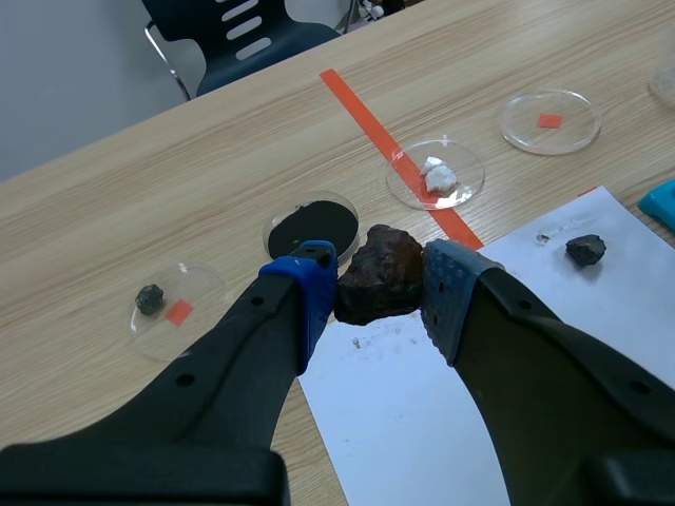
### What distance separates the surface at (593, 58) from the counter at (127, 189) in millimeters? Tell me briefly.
The surface at (593, 58) and the counter at (127, 189) are 541 mm apart.

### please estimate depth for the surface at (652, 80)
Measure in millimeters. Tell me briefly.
The z-distance from the camera to the surface at (652, 80) is 418 mm.

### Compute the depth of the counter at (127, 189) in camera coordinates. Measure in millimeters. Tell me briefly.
Along the camera's viewing axis, the counter at (127, 189) is 470 mm out.

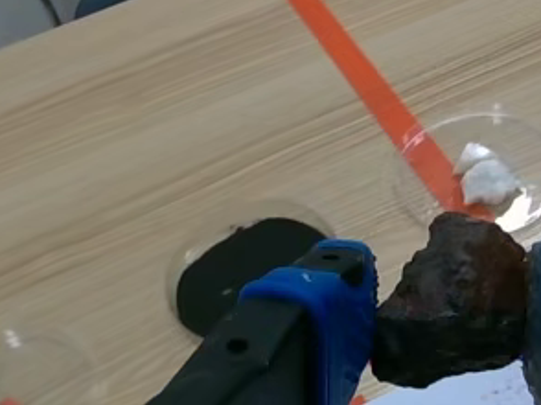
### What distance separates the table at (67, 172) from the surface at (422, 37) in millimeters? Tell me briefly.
The table at (67, 172) and the surface at (422, 37) are 238 mm apart.

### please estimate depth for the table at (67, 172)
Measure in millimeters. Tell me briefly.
The z-distance from the camera to the table at (67, 172) is 464 mm.

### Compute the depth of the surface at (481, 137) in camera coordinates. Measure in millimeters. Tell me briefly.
Along the camera's viewing axis, the surface at (481, 137) is 404 mm out.

